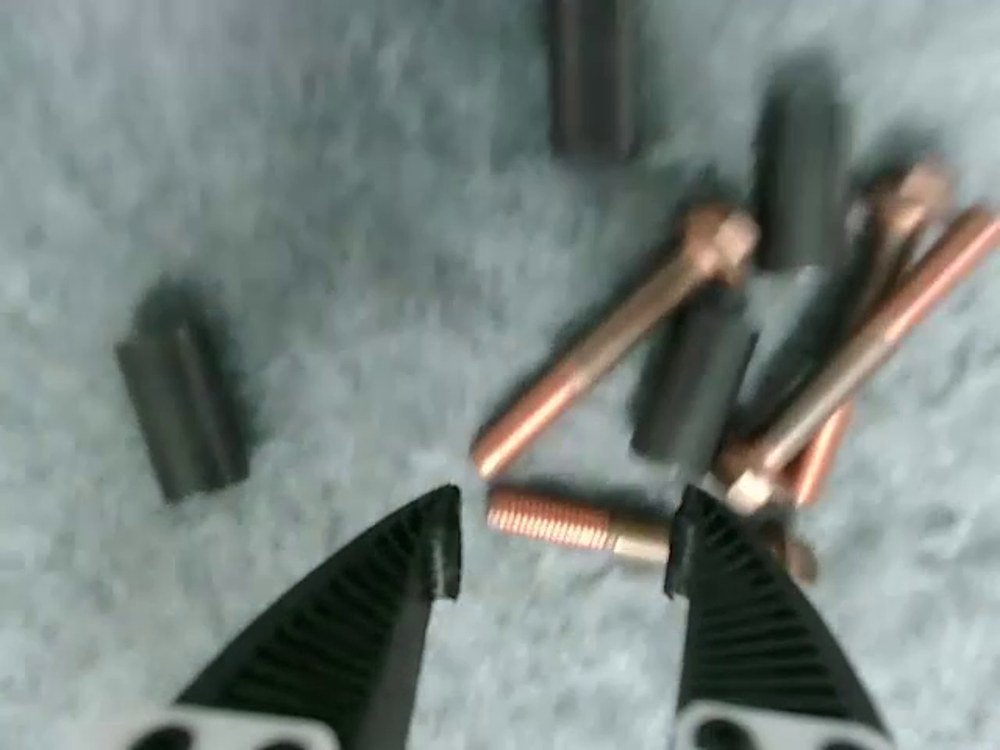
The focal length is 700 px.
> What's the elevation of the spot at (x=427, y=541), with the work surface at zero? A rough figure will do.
Its height is 4 centimeters.
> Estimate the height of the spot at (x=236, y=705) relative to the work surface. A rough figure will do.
Its height is 8 centimeters.
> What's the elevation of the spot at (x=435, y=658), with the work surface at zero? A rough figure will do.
It's 0 centimeters up.
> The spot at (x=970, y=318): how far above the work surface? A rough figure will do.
It's 0 centimeters up.
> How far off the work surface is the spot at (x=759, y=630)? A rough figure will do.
It's 7 centimeters up.
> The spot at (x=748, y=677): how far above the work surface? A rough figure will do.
It's 8 centimeters up.
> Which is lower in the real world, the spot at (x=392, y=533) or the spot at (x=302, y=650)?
The spot at (x=392, y=533) is lower.
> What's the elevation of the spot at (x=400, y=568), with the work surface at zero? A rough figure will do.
Its height is 5 centimeters.
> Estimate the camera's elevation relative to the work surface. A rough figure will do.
The camera is at 15 centimeters.
